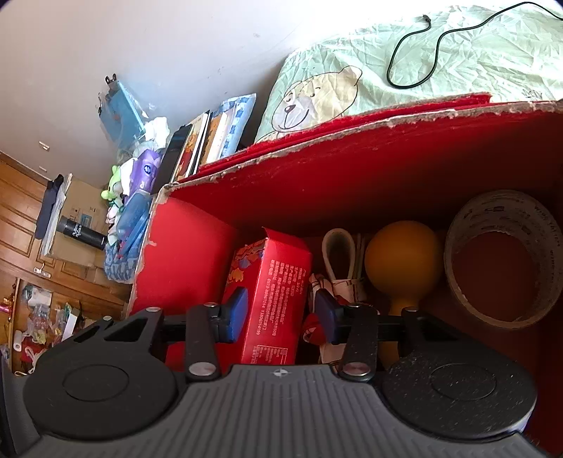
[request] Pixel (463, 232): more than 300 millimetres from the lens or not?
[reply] No
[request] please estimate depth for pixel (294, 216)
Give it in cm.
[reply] I'd say 19.8 centimetres.
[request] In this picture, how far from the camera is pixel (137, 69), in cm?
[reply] Its depth is about 42.8 centimetres.
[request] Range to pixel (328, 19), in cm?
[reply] Roughly 35.5 centimetres from the viewpoint.
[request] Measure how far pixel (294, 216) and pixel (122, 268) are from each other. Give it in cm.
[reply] Roughly 52.1 centimetres.
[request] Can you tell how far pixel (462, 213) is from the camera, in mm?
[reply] Looks like 123 millimetres.
